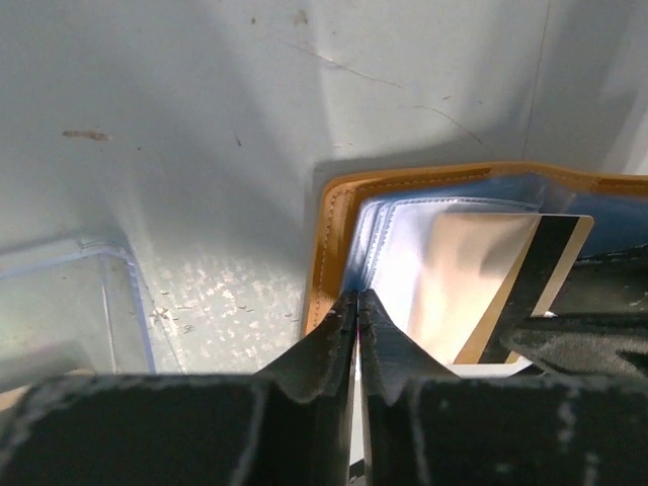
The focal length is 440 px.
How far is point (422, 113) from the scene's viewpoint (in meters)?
0.12

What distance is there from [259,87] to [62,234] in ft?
0.18

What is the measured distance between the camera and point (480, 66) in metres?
0.12

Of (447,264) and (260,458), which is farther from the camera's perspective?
(447,264)

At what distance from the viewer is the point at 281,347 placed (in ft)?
0.53

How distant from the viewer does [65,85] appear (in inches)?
3.27

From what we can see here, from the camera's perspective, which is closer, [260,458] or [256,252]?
[260,458]

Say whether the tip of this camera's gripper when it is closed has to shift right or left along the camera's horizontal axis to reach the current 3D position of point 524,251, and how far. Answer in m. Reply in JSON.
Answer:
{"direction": "right", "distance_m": 0.061}

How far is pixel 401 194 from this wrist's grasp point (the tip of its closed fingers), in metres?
0.04

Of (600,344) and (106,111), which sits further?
(600,344)

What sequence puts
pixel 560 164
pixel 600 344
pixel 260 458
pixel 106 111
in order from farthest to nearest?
pixel 560 164 > pixel 600 344 > pixel 106 111 > pixel 260 458

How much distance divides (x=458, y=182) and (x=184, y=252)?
0.09 meters

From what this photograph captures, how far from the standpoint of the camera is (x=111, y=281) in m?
0.11

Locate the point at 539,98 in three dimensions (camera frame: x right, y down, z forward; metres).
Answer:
(0.069, -0.047, 0.135)

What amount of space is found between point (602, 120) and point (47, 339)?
0.19 m

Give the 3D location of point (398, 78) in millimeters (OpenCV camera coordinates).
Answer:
(19, -42, 110)

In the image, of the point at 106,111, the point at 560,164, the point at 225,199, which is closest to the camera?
the point at 106,111

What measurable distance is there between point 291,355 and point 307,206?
48mm

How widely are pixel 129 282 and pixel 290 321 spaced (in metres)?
0.06

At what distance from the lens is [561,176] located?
0.15m

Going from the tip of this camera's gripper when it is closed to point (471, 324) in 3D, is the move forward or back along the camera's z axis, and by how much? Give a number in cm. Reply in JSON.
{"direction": "forward", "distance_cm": 1.9}

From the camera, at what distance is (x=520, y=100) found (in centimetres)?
13.2

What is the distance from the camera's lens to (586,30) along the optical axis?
0.12m

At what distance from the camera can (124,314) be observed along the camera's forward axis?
0.12 metres

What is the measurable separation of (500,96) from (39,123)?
0.12 meters

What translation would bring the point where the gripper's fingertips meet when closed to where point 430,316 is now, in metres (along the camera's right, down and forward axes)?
(0.031, 0.009, 0.018)

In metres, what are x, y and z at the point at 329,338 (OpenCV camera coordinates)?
(0.001, 0.022, 0.099)
